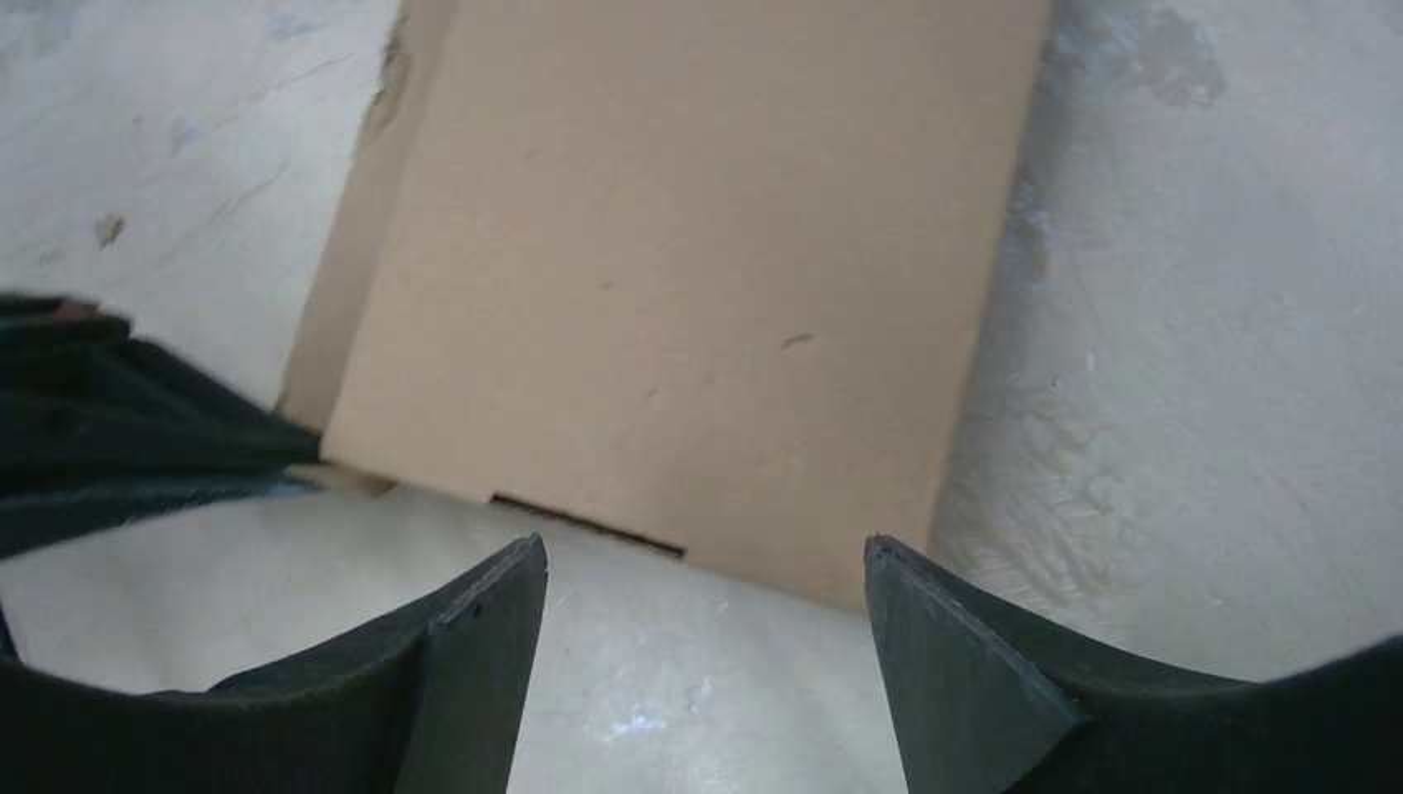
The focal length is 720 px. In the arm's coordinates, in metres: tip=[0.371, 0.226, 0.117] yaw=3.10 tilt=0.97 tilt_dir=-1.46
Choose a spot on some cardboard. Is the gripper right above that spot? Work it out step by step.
Cardboard: pixel (641, 321)
Going straight down, the gripper lands at: (742, 528)
Offset right in the image ≈ -0.029 m
Offset up in the image ≈ 0.059 m
Image right, in the arm's axes = (cos(yaw), sin(yaw)) = (cos(3.10), sin(3.10)) = (-0.999, 0.042)
Image up, in the arm's axes = (-sin(yaw), cos(yaw)) = (-0.042, -0.999)
Move = offset right × image right + offset up × image up = -0.029 × (-0.999, 0.042) + 0.059 × (-0.042, -0.999) = (0.026, -0.060) m
Goal = tip + move = (0.371, 0.226) + (0.026, -0.060) = (0.397, 0.166) m
Length of the move = √(0.026² + (-0.060)²) = 0.065 m
Lined up (within 0.02 m)? 0.065 ≥ 0.02, so no
